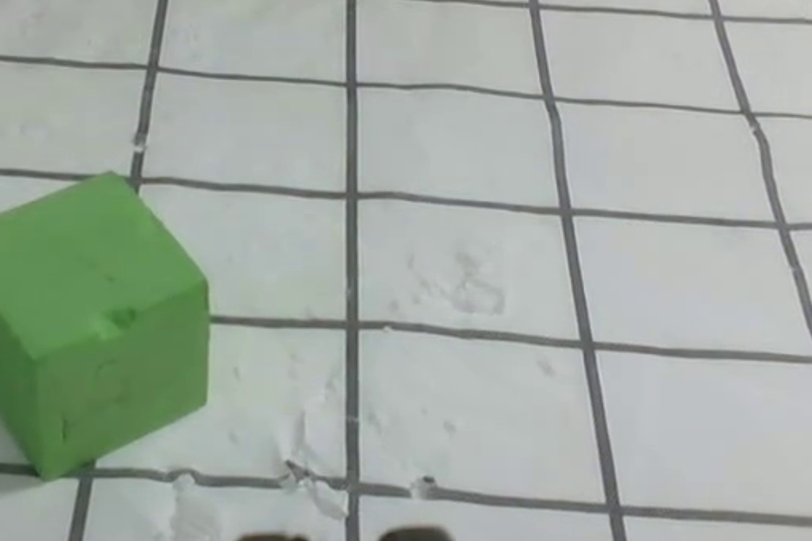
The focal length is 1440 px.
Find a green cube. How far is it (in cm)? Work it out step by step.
Location: (75, 319)
Opposite edges: (25, 203), (145, 436)
Apparent size = √((145 - 25)² + (436 - 203)²) = 262 px
Physical size ≈ 4.7 cm
Distance from the camera = focal length · physical size / apparent size = 1440 · 4.7 / 262 = 25.8 cm
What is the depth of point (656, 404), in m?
0.281
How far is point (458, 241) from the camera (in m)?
0.310
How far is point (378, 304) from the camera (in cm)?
29.5
